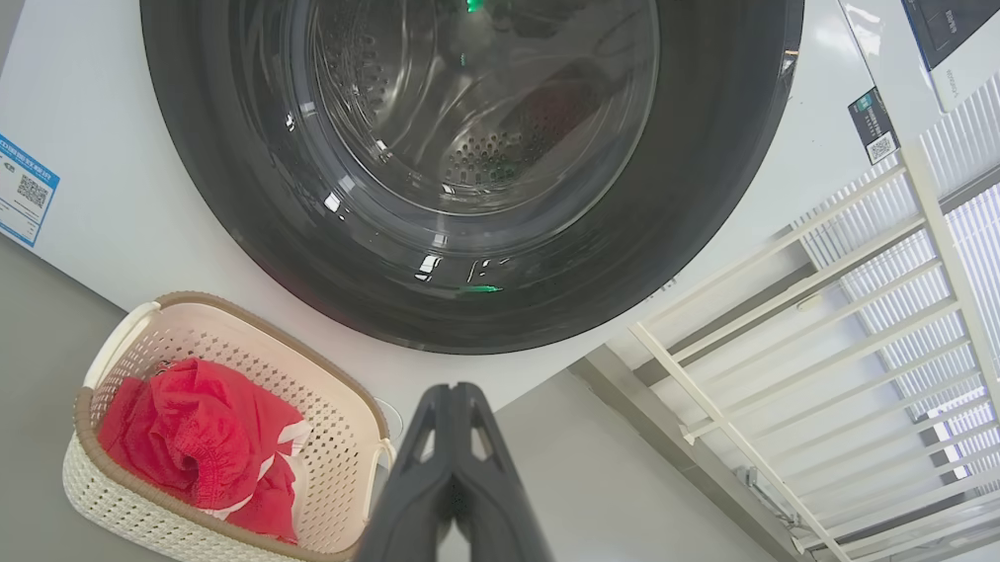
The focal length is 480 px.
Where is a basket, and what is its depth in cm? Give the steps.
Pixel: (186, 326)
Endpoints: (177, 558), (279, 330)
Size in the image = sqrt((279 - 177)**2 + (558 - 330)**2) = 250 px
Real size ~ 23.9 cm
Distance = focal length * real size / size in the image = 480 * 23.9 / 250 = 45.9 cm
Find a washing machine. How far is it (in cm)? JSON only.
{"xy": [423, 158], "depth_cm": 46.5}
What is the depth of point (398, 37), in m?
0.413
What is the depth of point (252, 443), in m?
0.423
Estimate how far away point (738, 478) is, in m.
1.959
